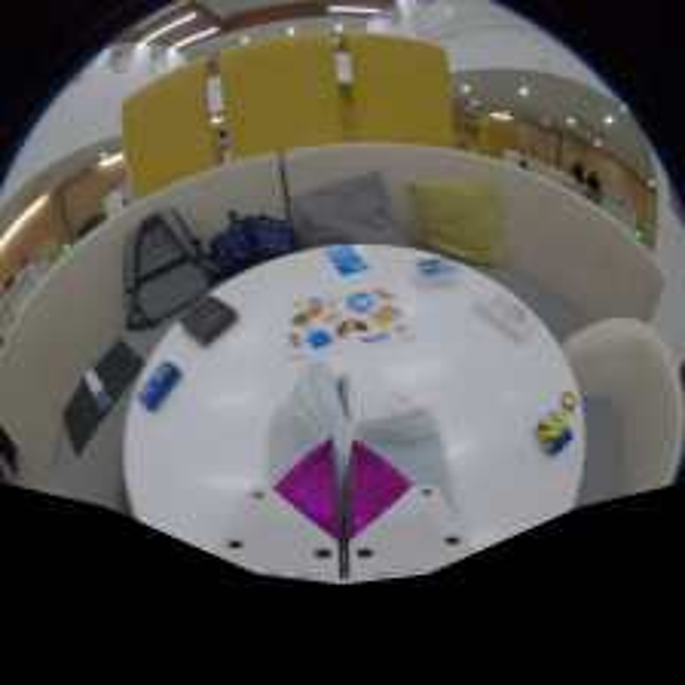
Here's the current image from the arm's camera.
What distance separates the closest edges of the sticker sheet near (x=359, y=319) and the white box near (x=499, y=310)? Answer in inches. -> 5.6
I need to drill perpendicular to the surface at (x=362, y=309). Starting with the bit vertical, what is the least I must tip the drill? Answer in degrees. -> 2
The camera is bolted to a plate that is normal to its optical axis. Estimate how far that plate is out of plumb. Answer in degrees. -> 48
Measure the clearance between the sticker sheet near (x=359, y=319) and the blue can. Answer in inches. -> 8.0
